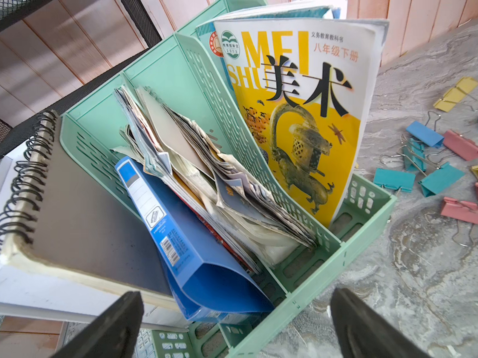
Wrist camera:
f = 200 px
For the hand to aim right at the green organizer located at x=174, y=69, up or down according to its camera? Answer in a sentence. Going by the hand-eye camera, the hand must shift toward the green organizer located at x=174, y=69 up.
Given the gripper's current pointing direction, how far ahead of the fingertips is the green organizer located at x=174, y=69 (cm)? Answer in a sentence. Along where the gripper points, the separation between its tips and the green organizer located at x=174, y=69 is 24.1 centimeters.
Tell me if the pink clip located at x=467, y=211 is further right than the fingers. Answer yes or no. yes
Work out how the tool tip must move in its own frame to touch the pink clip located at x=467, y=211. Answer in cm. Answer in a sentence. It's 29.7 centimeters to the right, 5.9 centimeters down and 15.2 centimeters forward.
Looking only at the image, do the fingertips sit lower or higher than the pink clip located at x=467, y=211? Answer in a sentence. The fingertips are lower in the image.
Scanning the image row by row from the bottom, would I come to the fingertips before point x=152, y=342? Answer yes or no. No.
